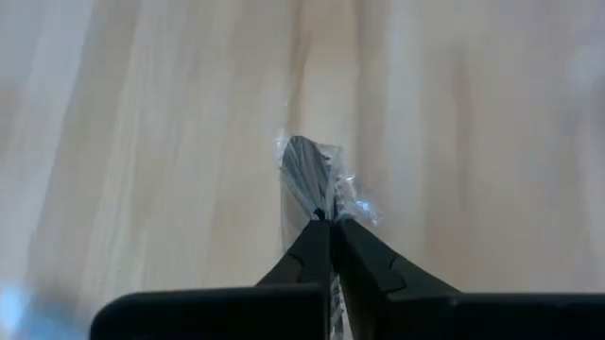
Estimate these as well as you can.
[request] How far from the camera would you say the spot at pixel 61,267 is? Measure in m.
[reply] 0.217
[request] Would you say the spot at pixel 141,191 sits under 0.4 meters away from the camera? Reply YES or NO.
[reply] YES.
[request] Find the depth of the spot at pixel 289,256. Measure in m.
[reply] 0.075
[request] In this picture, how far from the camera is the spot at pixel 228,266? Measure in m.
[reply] 0.199
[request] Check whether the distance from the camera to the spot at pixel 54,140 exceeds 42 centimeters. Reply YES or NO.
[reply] NO.
